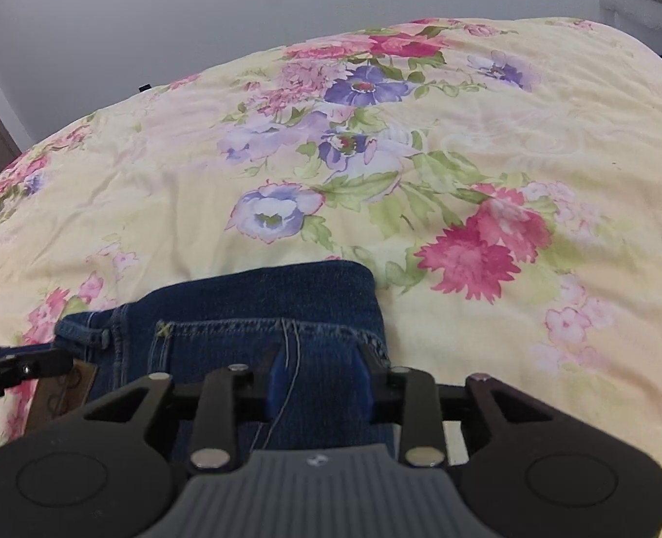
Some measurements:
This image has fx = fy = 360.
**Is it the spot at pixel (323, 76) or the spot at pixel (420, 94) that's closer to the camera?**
The spot at pixel (420, 94).

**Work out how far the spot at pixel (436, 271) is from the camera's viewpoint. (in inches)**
Approximately 9.1 inches.

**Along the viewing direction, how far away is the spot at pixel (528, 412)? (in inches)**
Approximately 2.8 inches.

